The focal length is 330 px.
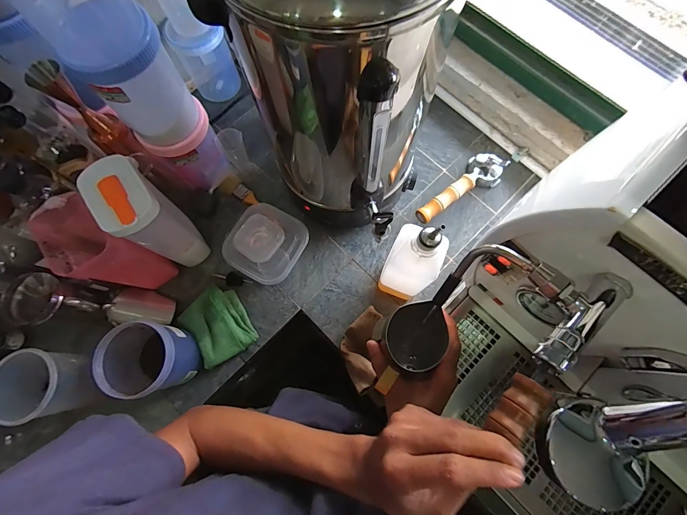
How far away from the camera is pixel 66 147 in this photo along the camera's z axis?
1.883 ft

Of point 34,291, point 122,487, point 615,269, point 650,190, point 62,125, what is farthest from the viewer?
point 62,125

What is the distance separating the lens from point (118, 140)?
1.969 ft

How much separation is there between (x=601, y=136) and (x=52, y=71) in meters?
0.746

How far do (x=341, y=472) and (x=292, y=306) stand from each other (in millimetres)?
378

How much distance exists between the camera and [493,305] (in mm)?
491

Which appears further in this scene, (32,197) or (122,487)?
(32,197)

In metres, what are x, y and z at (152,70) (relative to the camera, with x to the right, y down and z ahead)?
(-0.267, -0.262, 0.456)

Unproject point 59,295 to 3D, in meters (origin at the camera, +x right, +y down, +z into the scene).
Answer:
(-0.482, 0.065, 0.554)

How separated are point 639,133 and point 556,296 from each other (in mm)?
212

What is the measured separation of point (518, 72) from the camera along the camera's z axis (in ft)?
2.255

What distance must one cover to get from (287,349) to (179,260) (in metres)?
0.937

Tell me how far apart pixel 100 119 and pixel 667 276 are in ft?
2.697

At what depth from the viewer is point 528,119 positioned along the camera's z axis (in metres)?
0.678

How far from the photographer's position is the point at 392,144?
516 mm

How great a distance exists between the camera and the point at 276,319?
664mm

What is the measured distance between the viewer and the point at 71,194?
481 mm

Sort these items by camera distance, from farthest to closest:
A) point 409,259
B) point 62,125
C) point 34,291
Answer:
point 62,125
point 34,291
point 409,259

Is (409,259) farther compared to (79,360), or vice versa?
(79,360)

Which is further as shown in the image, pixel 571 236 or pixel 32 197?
pixel 32 197

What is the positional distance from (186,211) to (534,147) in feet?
2.503

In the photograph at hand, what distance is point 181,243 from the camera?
618 mm

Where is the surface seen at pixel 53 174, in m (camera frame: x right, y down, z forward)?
(-0.491, -0.141, 0.553)
